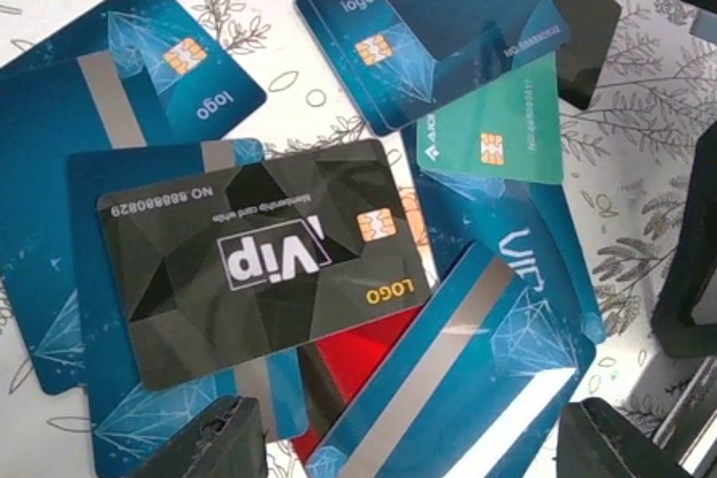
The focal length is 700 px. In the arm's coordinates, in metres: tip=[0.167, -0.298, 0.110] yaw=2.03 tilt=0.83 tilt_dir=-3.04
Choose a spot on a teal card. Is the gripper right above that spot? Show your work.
Teal card: at (491, 136)
Spot straight below the gripper: (280, 430)
Offset right in the image ≈ 0.066 m
Offset up in the image ≈ 0.093 m
Image right, in the arm's axes = (cos(yaw), sin(yaw)) = (cos(2.03), sin(2.03)) = (-0.443, 0.896)
Image up, in the arm's axes = (-sin(yaw), cos(yaw)) = (-0.896, -0.443)
Move = offset right × image right + offset up × image up = 0.066 × (-0.443, 0.896) + 0.093 × (-0.896, -0.443) = (-0.113, 0.018) m
Goal = tip + move = (0.167, -0.298) + (-0.113, 0.018) = (0.054, -0.280) m
Length of the move = √((-0.113)² + 0.018²) = 0.114 m
Lined up (within 0.02 m)? 0.114 ≥ 0.02, so no
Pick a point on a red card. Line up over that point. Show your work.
Red card: at (339, 362)
Spot straight below the gripper: (280, 430)
Offset right in the image ≈ 0.016 m
Offset up in the image ≈ 0.018 m
Image right, in the arm's axes = (cos(yaw), sin(yaw)) = (cos(2.03), sin(2.03)) = (-0.443, 0.896)
Image up, in the arm's axes = (-sin(yaw), cos(yaw)) = (-0.896, -0.443)
Move = offset right × image right + offset up × image up = 0.016 × (-0.443, 0.896) + 0.018 × (-0.896, -0.443) = (-0.023, 0.006) m
Goal = tip + move = (0.167, -0.298) + (-0.023, 0.006) = (0.144, -0.292) m
Length of the move = √((-0.023)² + 0.006²) = 0.024 m
Lined up before the move (within 0.02 m)? 0.024 ≥ 0.02, so no
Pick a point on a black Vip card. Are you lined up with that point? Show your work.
Black Vip card: at (264, 251)
Spot straight below the gripper: (280, 430)
Offset right in the image ≈ -0.007 m
Offset up in the image ≈ 0.048 m
Image right, in the arm's axes = (cos(yaw), sin(yaw)) = (cos(2.03), sin(2.03)) = (-0.443, 0.896)
Image up, in the arm's axes = (-sin(yaw), cos(yaw)) = (-0.896, -0.443)
Move = offset right × image right + offset up × image up = -0.007 × (-0.443, 0.896) + 0.048 × (-0.896, -0.443) = (-0.040, -0.028) m
Goal = tip + move = (0.167, -0.298) + (-0.040, -0.028) = (0.127, -0.326) m
Length of the move = √((-0.040)² + (-0.028)²) = 0.049 m
Lined up (within 0.02 m)? 0.049 ≥ 0.02, so no
